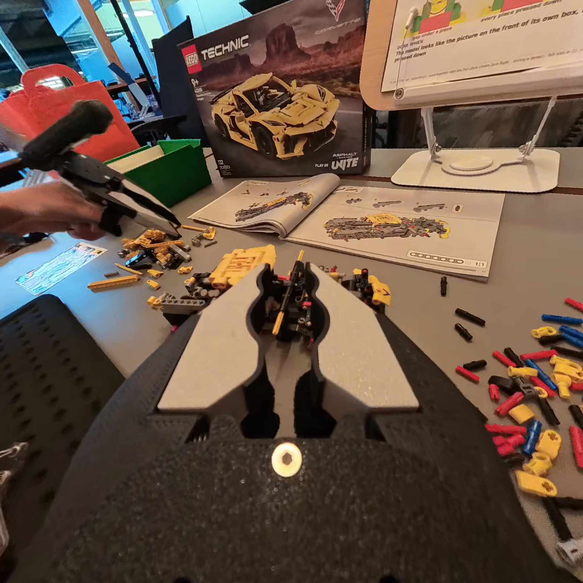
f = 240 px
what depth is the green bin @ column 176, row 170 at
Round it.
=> 0.57 m
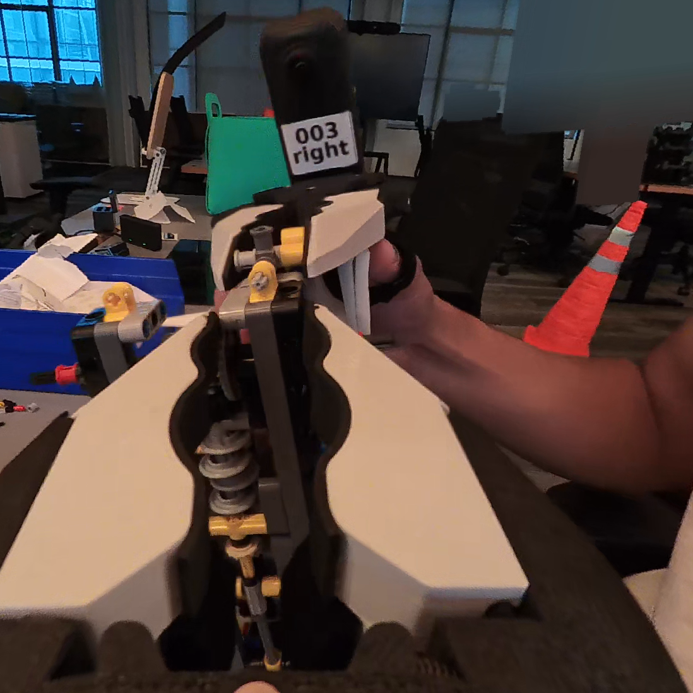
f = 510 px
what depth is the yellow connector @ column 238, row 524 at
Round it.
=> 0.15 m
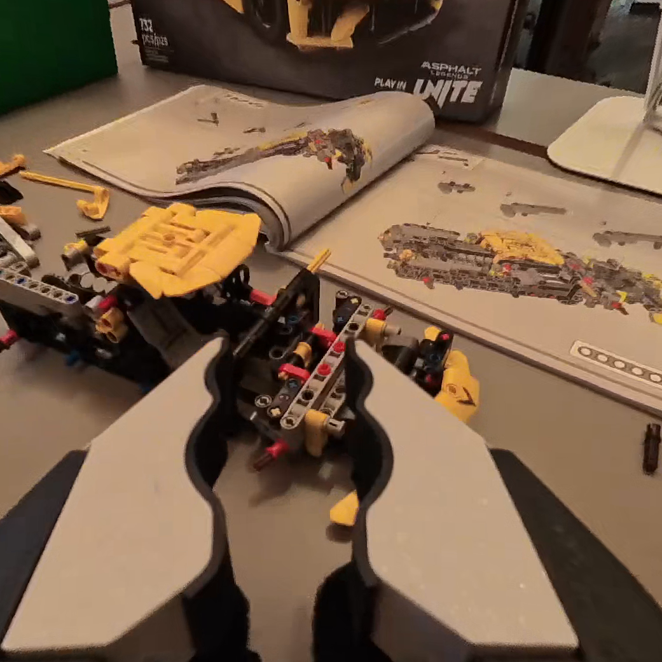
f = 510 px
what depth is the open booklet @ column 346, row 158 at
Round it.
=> 0.37 m
